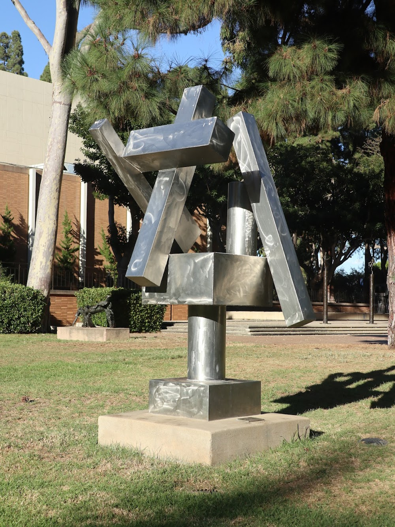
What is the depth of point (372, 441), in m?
4.96
